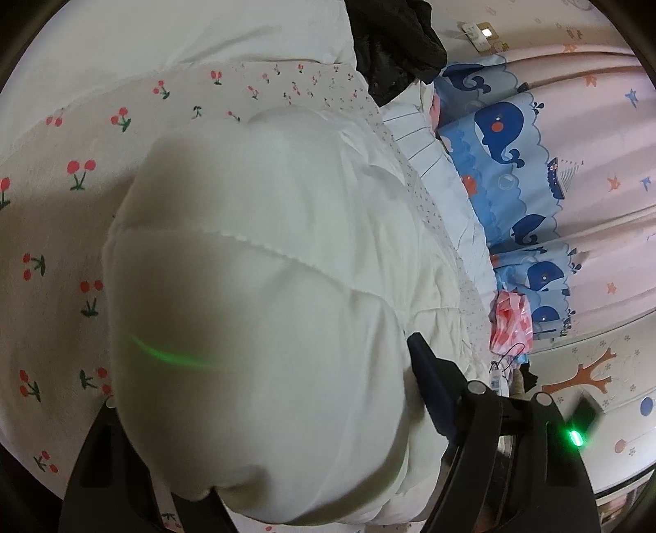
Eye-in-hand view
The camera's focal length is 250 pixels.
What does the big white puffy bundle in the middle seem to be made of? It seems to be made of soft, padded fabric.
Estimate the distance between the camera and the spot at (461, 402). 0.074 m
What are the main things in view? White padded bundle, cherry-print bedding, curtain, black item, pink item, black gripper
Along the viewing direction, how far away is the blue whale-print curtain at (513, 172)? 0.757 m
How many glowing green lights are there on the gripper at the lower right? There is one glowing green light on the gripper.
